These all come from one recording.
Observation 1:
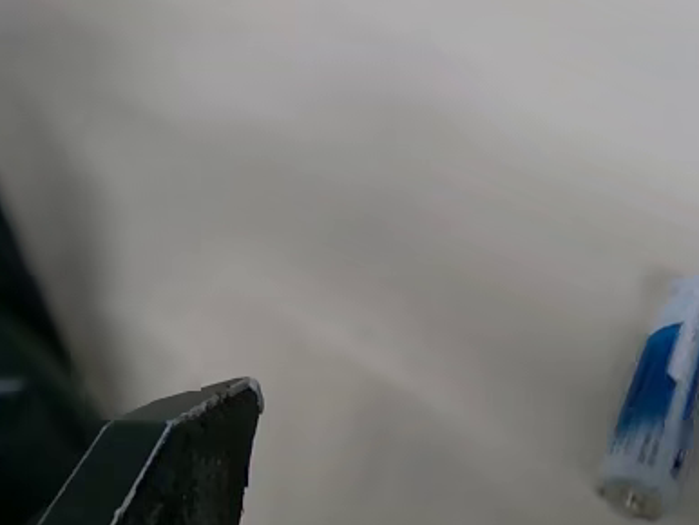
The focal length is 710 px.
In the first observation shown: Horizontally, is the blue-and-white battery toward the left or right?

right

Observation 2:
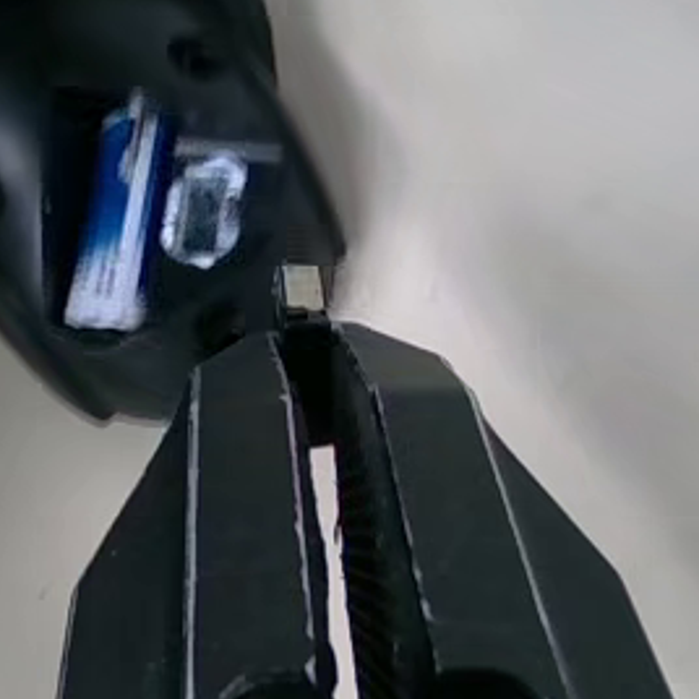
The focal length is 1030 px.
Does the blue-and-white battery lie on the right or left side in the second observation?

left

